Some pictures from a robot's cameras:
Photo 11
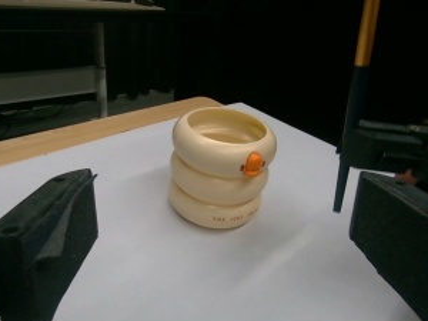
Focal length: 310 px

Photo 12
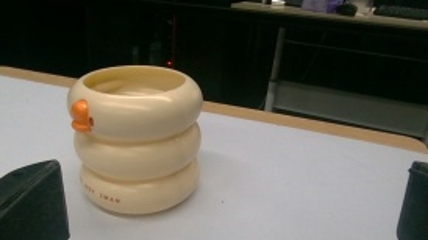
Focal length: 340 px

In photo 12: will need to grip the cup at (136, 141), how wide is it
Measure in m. 0.096 m
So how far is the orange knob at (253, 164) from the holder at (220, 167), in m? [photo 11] 0.028 m
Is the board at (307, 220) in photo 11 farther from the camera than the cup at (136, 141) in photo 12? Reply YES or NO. YES
